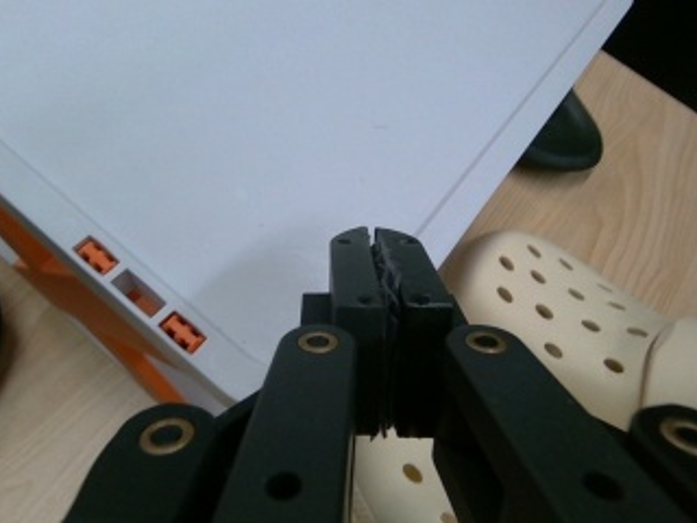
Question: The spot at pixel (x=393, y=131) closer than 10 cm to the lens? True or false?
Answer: False

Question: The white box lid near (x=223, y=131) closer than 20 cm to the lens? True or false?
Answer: True

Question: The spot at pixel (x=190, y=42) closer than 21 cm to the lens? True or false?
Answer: True

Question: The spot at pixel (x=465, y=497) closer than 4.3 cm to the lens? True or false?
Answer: False

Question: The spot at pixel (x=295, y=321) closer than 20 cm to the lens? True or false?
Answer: True

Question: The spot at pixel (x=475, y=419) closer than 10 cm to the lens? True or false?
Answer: True

